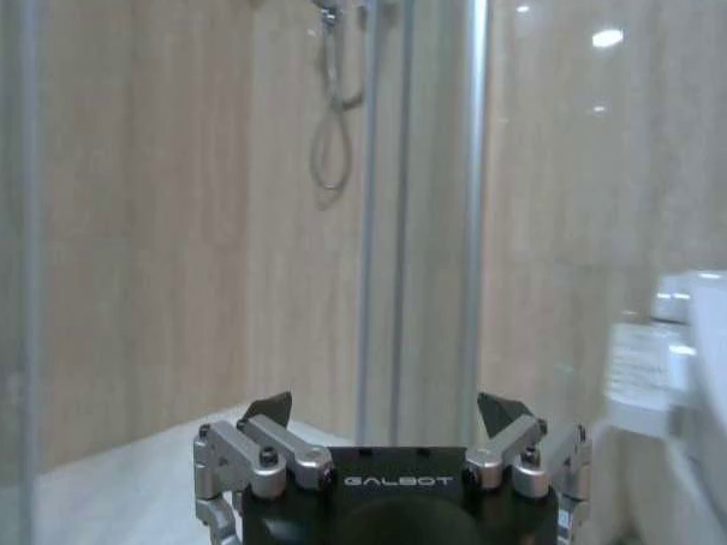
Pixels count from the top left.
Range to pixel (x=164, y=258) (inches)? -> roughly 49.1 in
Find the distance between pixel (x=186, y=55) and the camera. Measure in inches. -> roughly 51.2 in
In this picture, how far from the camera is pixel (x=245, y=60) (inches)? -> roughly 58.7 in
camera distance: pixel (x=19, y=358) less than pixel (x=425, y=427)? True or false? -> true
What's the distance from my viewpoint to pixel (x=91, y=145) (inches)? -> roughly 42.3 in
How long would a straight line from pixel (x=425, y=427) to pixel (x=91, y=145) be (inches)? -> roughly 41.7 in
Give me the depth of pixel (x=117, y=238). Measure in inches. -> roughly 44.6 in
